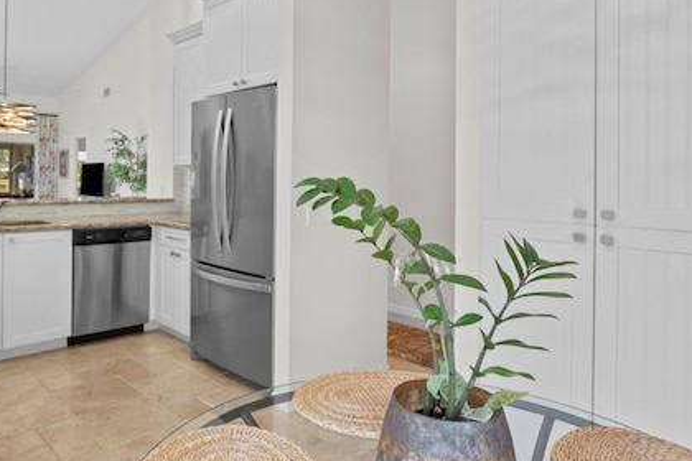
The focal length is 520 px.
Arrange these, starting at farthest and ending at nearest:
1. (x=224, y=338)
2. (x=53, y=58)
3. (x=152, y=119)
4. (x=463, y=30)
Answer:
(x=53, y=58), (x=152, y=119), (x=224, y=338), (x=463, y=30)

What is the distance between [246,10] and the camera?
322cm

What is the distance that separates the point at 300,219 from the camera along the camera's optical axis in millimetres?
3051

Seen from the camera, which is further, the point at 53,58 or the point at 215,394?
the point at 53,58

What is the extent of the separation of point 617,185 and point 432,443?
62.0 inches

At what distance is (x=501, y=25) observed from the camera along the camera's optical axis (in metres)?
2.27

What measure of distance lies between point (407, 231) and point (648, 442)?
2.43ft

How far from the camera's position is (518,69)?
88.4 inches

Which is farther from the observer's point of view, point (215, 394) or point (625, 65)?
point (215, 394)

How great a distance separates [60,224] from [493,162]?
10.0 feet

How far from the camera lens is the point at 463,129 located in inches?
96.7

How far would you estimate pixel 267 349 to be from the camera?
3.12m

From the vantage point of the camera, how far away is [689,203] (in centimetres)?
191

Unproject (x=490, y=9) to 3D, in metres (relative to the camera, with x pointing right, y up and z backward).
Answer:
(0.62, 0.97, -2.29)

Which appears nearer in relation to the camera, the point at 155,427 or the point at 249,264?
the point at 155,427

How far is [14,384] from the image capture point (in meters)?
3.04

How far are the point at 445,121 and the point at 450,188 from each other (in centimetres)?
58

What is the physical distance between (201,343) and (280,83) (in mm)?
1831

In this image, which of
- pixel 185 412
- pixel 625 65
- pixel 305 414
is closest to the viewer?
pixel 305 414

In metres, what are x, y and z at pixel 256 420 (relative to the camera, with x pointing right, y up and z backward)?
(-0.22, -0.44, -1.24)

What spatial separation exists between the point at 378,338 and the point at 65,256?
2.31 m

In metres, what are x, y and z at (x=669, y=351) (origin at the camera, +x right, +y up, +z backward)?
(1.09, -0.40, -1.98)

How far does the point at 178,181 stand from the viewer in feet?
15.5
